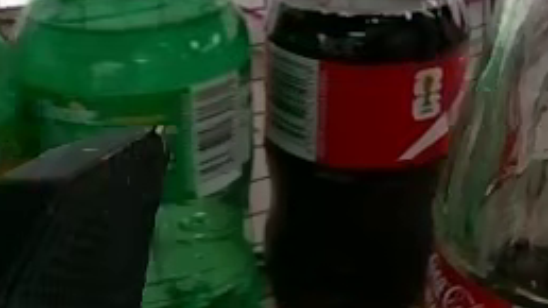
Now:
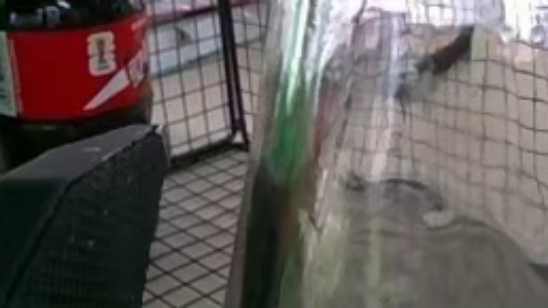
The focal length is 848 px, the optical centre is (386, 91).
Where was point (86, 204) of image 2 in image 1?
on the gripper
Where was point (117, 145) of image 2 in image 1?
on the gripper
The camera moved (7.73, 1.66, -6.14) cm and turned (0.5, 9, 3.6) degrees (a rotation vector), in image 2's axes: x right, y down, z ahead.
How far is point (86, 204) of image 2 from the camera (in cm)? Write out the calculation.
Same point in image 1: it moves with the camera, so can't triangulate
Depth ≈ 7.5 cm
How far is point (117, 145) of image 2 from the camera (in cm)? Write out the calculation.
Same point in image 1: it moves with the camera, so can't triangulate
Depth ≈ 8.9 cm
